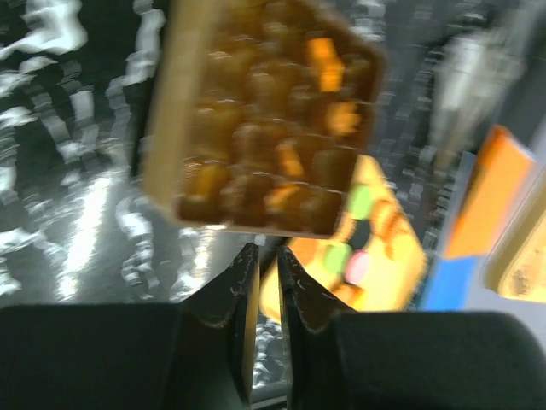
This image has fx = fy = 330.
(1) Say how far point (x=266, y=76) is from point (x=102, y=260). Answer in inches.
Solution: 7.2 inches.
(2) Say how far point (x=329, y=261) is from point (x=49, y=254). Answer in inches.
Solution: 11.4 inches.
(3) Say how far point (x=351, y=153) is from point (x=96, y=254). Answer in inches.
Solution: 9.1 inches.
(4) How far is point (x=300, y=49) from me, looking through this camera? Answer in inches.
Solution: 9.9 inches.
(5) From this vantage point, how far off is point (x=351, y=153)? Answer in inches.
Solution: 12.2 inches.
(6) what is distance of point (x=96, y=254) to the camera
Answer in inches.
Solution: 9.7 inches.
